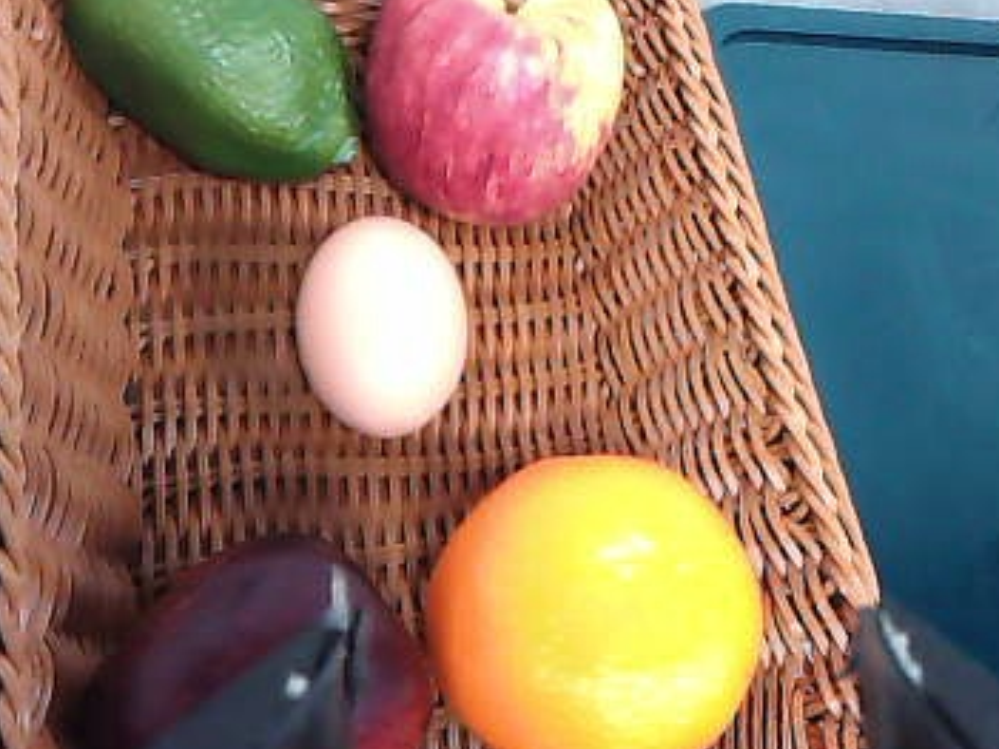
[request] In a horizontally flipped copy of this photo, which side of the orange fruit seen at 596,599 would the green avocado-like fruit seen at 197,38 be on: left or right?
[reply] right
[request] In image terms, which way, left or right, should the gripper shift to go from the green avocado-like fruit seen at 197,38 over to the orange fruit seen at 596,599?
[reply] right
